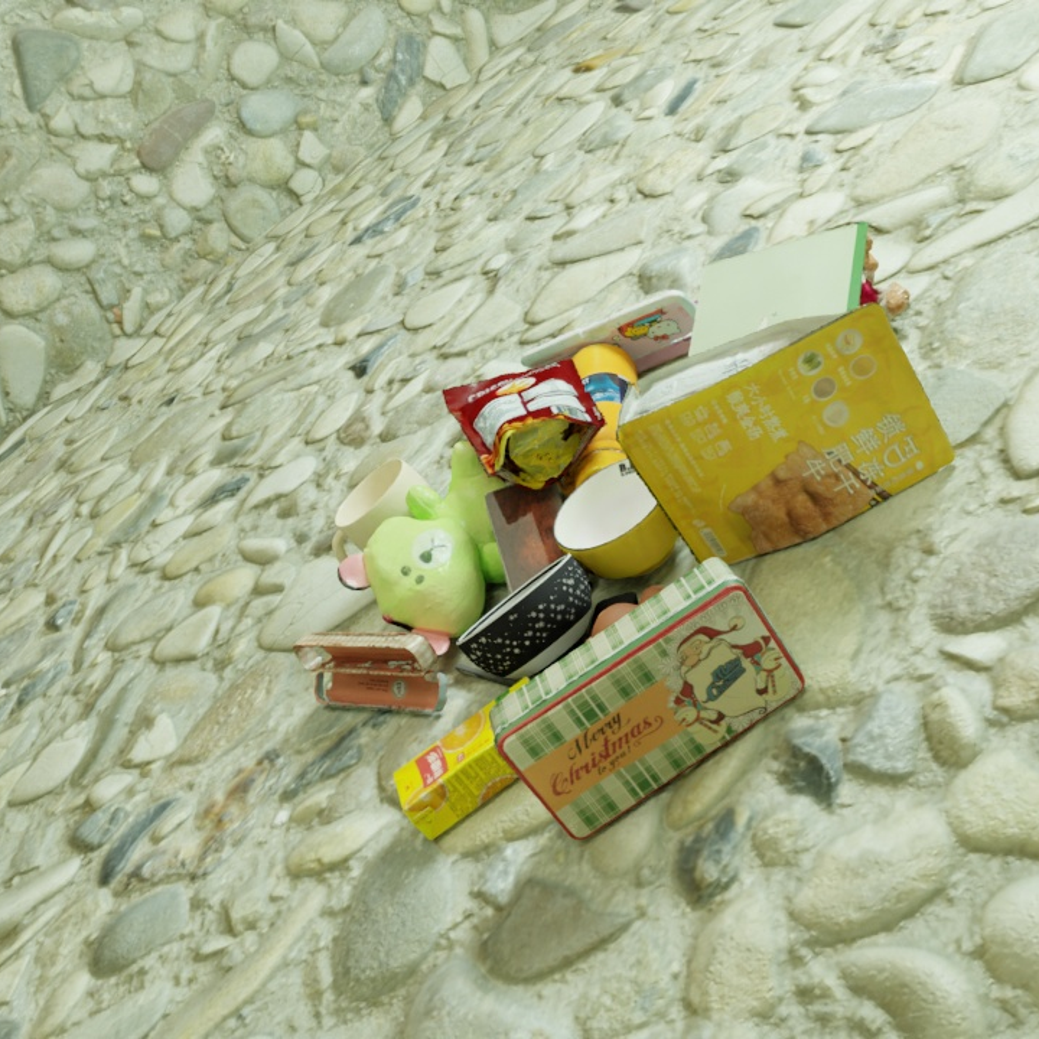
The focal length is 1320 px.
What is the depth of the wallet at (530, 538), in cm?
120.0
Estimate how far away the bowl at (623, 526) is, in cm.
115.3
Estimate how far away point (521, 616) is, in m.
1.067
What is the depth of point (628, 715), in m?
0.902
